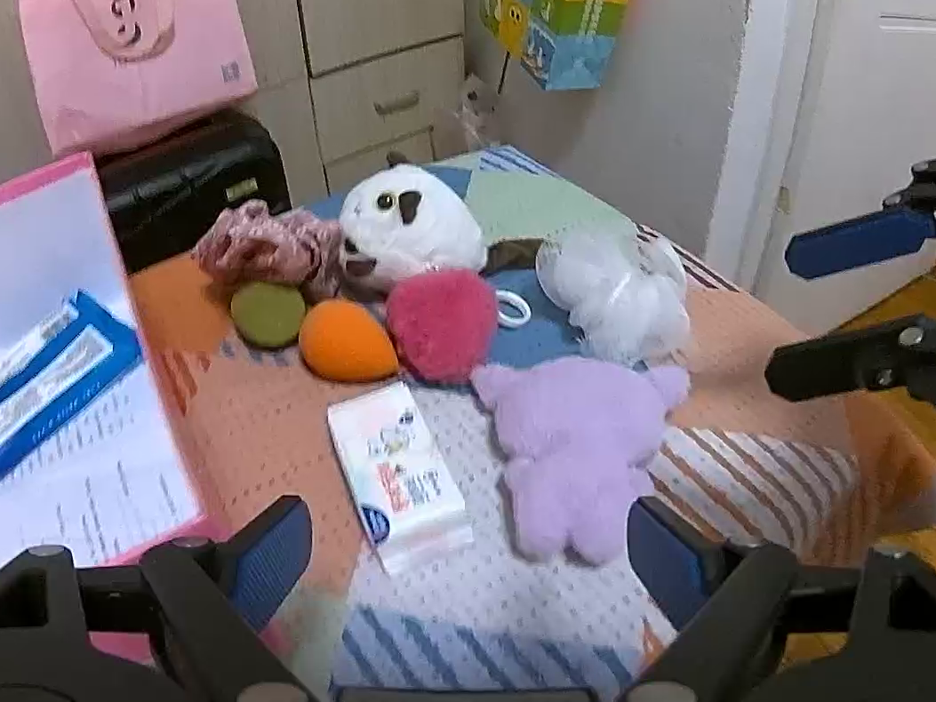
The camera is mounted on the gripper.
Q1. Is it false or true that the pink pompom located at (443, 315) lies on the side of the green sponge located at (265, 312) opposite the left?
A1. True.

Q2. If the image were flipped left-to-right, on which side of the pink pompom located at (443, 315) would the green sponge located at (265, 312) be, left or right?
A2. Right.

